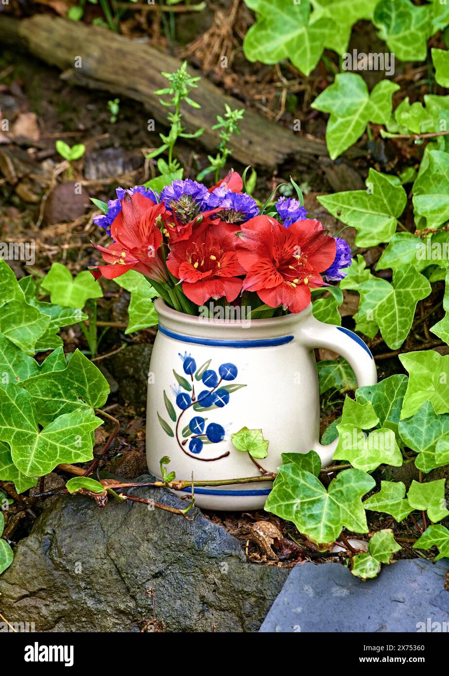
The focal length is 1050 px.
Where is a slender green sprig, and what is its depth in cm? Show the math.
Position in the image: (174, 116)
Edges: (169, 170), (185, 61)
Size in pixels = √((185 - 169)² + (170 - 61)²) = 110 px
Actual size ≈ 8.1 cm
Depth = focal length × actual size / size in pixels = 1050 × 8.1 / 110 = 77.3 cm
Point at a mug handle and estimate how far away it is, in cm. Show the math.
Position in the image: (346, 351)
Edges: (330, 462), (336, 326)
Size in pixels = √((336 - 330)² + (462 - 326)²) = 136 px
Actual size ≈ 8.6 cm
Depth = focal length × actual size / size in pixels = 1050 × 8.6 / 136 = 66.4 cm
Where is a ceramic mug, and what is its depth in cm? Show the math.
Position in the image: (238, 395)
Edges: (147, 454), (350, 330)
Size in pixels = √((350 - 147)² + (454 - 330)²) = 238 px
Actual size ≈ 14.7 cm
Depth = focal length × actual size / size in pixels = 1050 × 14.7 / 238 = 64.9 cm
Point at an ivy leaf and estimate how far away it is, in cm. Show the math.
Position in the image: (321, 503)
Edges: (268, 496), (363, 508)
Size in pixels = √((363 - 268)² + (508 - 496)²) = 96 px
Actual size ≈ 5.5 cm
Depth = focal length × actual size / size in pixels = 1050 × 5.5 / 96 = 60.2 cm
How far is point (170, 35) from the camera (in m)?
1.020
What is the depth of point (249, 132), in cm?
92.5
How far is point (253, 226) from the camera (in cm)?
62.2
